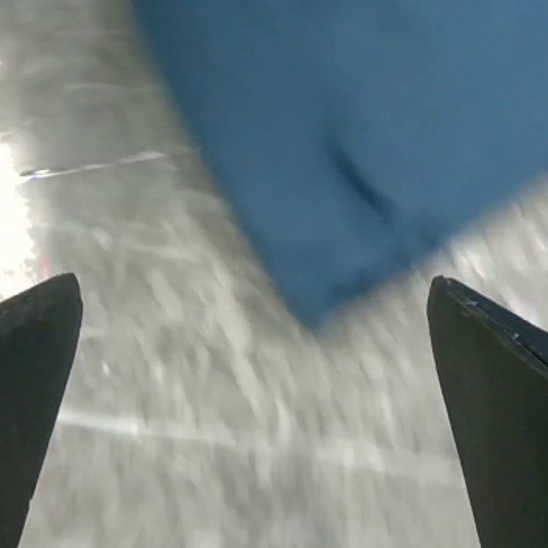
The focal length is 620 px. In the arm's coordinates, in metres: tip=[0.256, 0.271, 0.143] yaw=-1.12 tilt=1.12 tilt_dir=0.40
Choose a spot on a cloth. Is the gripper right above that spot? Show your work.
Cloth: at (394, 32)
Going straight down, the gripper lands at: (230, 327)
Offset right in the image ~ 0.081 m
Offset up in the image ~ 0.151 m
Image right, in the arm's axes = (cos(yaw), sin(yaw)) = (cos(-1.12), sin(-1.12)) = (0.436, -0.900)
Image up, in the arm's axes = (-sin(yaw), cos(yaw)) = (0.900, 0.436)
Move = offset right * image right + offset up * image up = 0.081 * (0.436, -0.900) + 0.151 * (0.900, 0.436) = (0.171, -0.007) m
New position = tip + move = (0.256, 0.271) + (0.171, -0.007) = (0.427, 0.264) m
Length of the move = sqrt(0.171**2 + (-0.007)**2) = 0.171 m
Lined up (within 0.02 m)? 0.171 >= 0.02, so no
